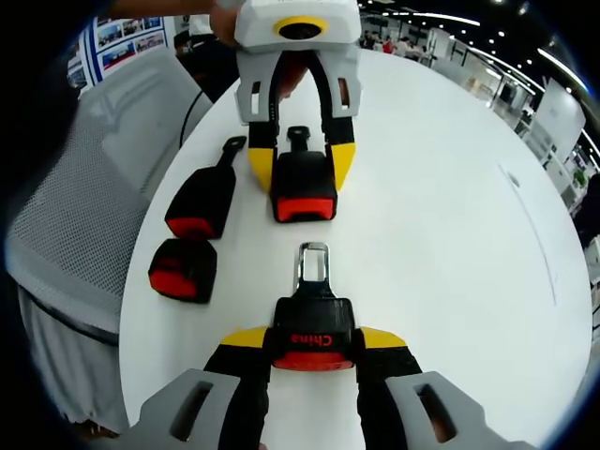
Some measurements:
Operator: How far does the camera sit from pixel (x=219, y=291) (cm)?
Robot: about 14.2 centimetres
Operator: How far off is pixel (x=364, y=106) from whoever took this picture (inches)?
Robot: about 11.9 inches
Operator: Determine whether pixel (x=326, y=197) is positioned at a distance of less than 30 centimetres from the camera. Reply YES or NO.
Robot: YES
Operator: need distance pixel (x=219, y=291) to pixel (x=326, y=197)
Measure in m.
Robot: about 0.112 metres
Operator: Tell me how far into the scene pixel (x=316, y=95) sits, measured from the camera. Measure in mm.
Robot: about 325 millimetres
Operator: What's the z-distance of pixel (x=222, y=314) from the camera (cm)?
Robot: about 13.3 centimetres
